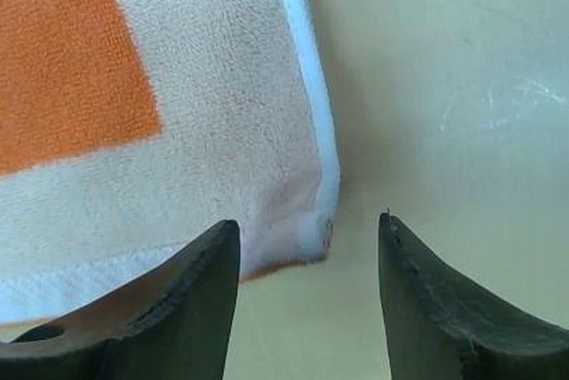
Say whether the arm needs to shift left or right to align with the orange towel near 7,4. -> Left, no doubt.
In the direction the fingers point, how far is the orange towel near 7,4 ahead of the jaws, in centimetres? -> Close to 5.4 cm.
